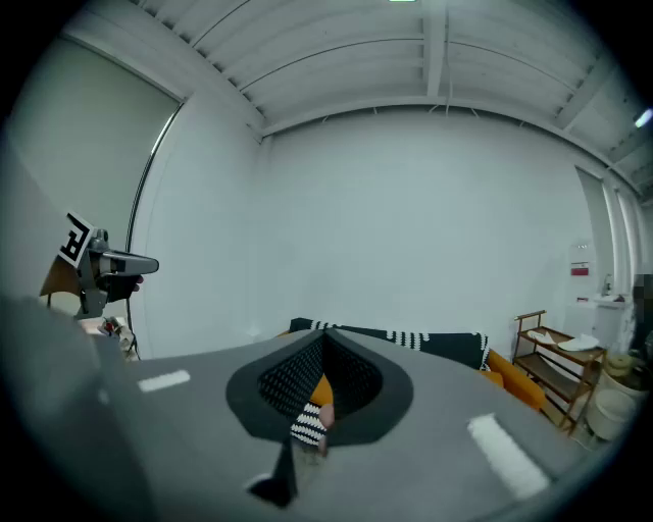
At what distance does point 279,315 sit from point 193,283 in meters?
0.80

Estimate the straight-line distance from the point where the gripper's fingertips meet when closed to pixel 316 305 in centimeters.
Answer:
119.6

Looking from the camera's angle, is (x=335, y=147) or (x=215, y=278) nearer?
(x=215, y=278)

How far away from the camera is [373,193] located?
119.2 centimetres

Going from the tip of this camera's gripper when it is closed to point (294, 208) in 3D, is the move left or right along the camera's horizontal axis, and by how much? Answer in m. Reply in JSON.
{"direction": "left", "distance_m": 0.306}

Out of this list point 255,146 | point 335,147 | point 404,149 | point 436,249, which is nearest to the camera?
point 436,249

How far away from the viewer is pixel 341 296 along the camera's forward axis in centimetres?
118.9

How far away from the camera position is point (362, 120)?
1301 mm

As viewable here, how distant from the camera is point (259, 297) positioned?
1.45 metres

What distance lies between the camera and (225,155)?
124.9 cm

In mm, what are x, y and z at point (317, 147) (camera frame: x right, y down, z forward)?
(-96, -1154, 1431)

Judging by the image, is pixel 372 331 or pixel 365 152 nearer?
pixel 372 331

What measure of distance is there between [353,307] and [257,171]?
1794 mm

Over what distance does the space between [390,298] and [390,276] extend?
159 millimetres

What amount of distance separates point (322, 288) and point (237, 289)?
900 millimetres

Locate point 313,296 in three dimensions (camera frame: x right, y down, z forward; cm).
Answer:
(-11.0, 33.7, 126.4)

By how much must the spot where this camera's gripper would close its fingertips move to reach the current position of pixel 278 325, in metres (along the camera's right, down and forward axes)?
(-0.454, 0.606, 1.239)

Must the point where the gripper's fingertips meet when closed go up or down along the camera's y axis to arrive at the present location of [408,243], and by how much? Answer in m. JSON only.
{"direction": "up", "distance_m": 0.150}

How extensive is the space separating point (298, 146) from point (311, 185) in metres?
0.61

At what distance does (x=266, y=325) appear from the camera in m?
1.39

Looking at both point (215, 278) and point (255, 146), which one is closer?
point (215, 278)

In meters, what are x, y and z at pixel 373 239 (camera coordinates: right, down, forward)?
(0.364, -0.132, 1.156)

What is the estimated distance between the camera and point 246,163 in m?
1.49

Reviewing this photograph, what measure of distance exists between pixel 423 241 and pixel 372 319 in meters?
0.70

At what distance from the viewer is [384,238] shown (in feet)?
3.71

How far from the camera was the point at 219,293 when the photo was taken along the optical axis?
124.5 centimetres

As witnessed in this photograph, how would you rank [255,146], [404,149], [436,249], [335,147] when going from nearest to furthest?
[436,249]
[404,149]
[335,147]
[255,146]
